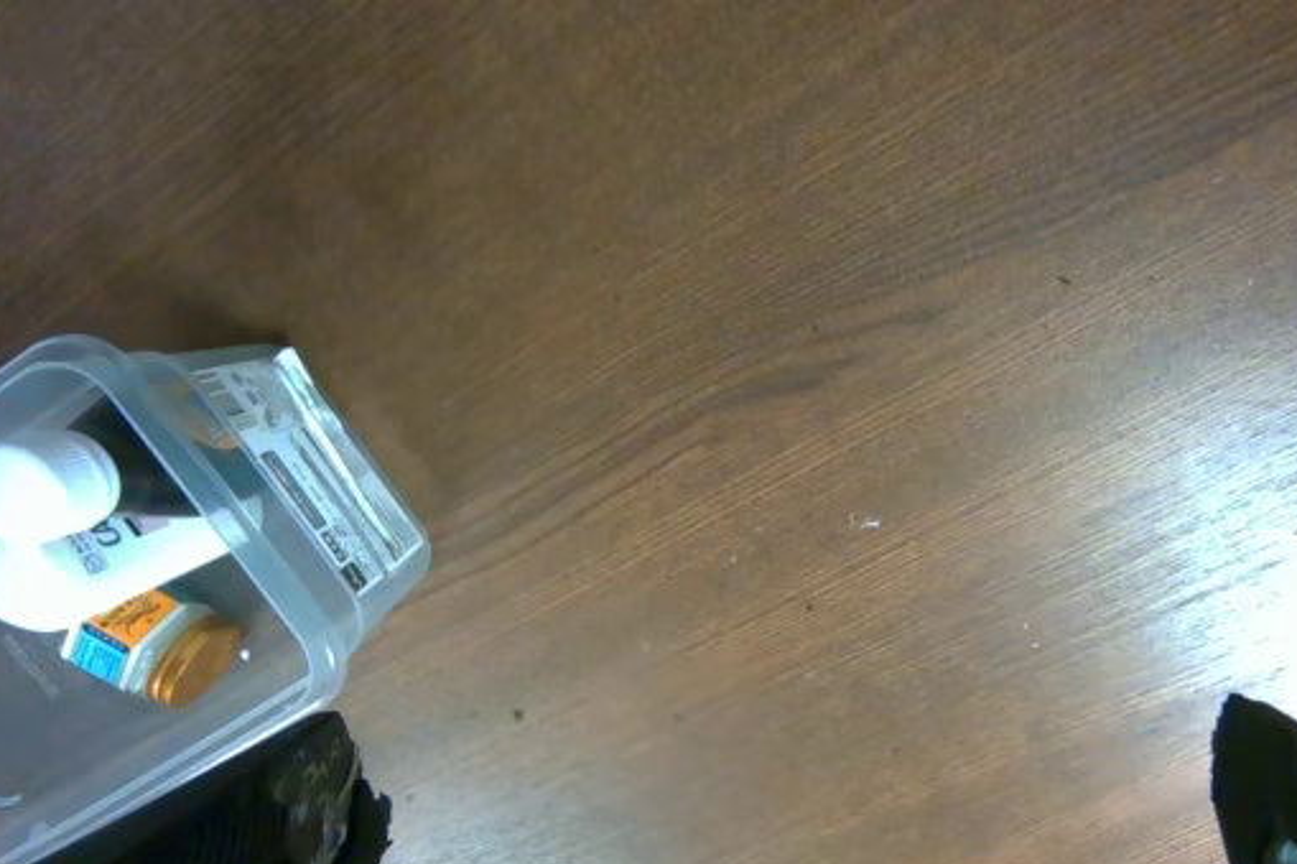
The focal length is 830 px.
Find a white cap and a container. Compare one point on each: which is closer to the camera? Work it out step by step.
White cap: at (42, 475), depth ≈ 22.4 cm
Container: at (64, 750), depth ≈ 39.0 cm
Comparison: 22.4 < 39.0
Closer to the camera: white cap
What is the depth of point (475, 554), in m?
0.35
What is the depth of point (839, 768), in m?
0.36
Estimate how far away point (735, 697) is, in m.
0.36
